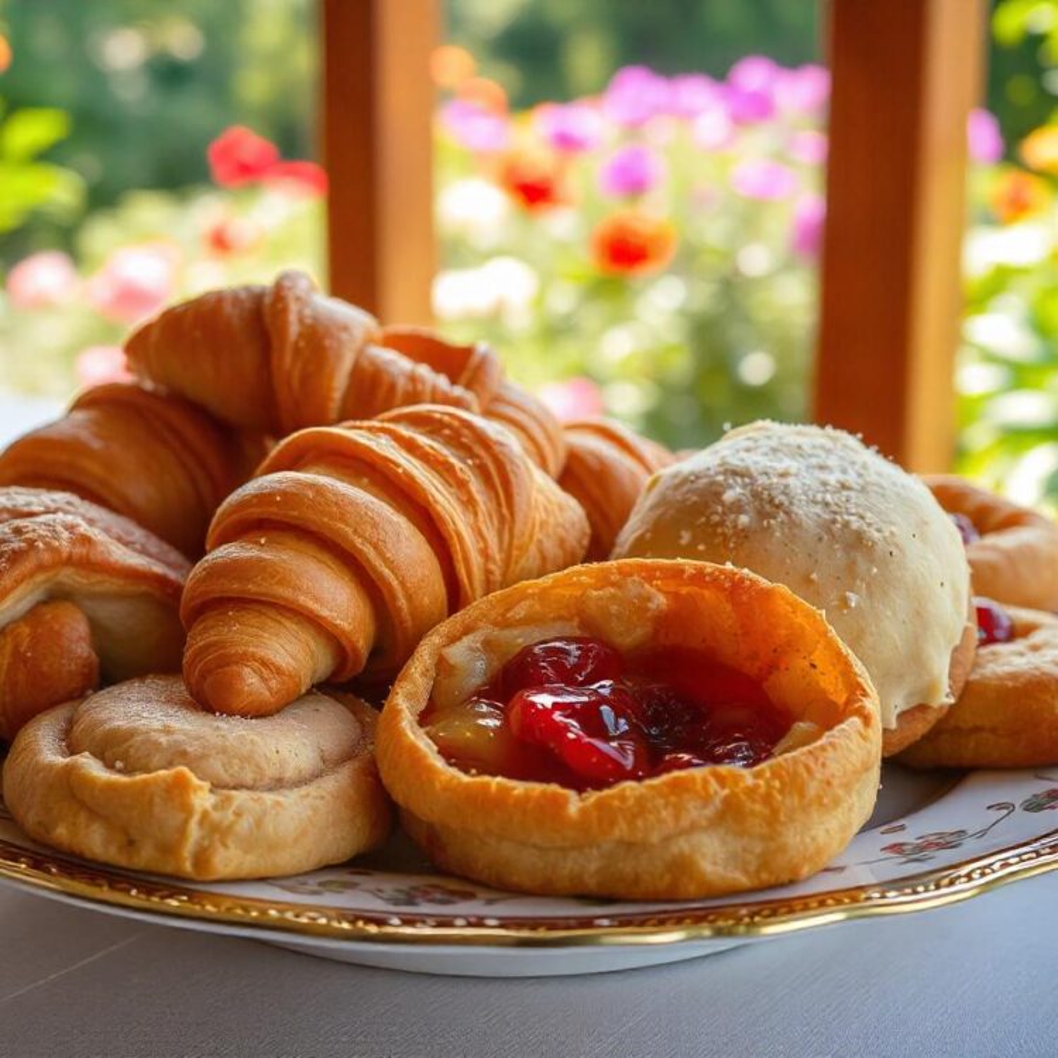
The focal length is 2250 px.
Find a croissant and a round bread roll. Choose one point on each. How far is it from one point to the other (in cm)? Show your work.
Croissant: pixel (363, 552), depth ~ 48.6 cm
Round bread roll: pixel (828, 552), depth ~ 50.3 cm
Gap across the image ~ 10.3 cm
Depth gap = 50.3 - 48.6 = 1.7 cm
Total distance = sqrt(gap across the image**2 + depth gap**2) = sqrt(10.3**2 + 1.7**2) = 10.4 cm
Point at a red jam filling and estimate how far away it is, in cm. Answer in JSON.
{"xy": [608, 717], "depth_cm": 45.3}
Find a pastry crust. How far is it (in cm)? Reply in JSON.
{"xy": [653, 810], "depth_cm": 42.3}
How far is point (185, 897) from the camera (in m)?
0.417
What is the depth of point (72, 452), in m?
0.559
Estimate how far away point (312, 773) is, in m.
0.456
